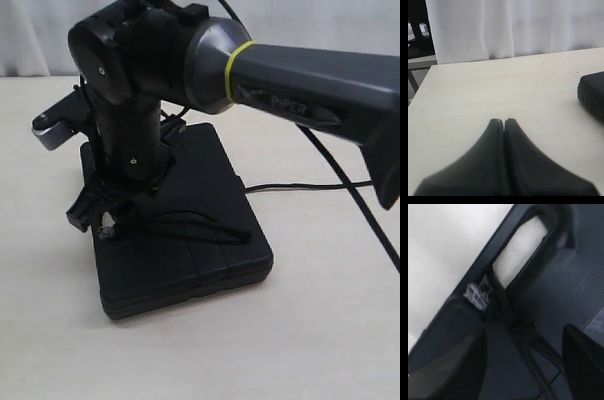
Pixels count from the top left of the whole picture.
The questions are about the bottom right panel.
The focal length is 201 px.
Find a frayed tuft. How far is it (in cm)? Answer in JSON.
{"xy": [474, 295], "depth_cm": 15.9}
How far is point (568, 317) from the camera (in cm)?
16.5
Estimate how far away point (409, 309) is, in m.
0.21
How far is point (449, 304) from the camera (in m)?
0.16
